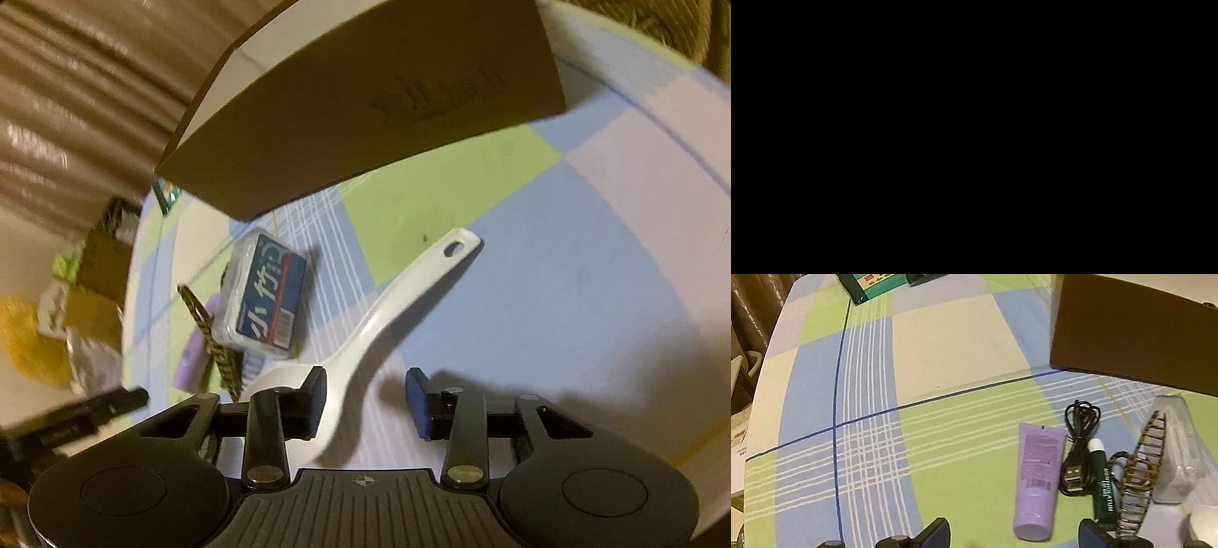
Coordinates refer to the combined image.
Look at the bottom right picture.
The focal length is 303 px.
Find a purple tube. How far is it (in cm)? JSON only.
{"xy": [1037, 480], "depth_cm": 22.2}
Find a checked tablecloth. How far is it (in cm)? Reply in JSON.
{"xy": [948, 346], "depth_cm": 33.2}
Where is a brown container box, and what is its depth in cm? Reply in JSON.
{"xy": [1163, 342], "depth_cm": 26.9}
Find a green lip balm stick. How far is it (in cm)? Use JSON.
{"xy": [1104, 493], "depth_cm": 23.7}
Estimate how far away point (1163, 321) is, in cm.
24.7
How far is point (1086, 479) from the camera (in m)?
0.240
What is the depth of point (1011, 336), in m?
0.347
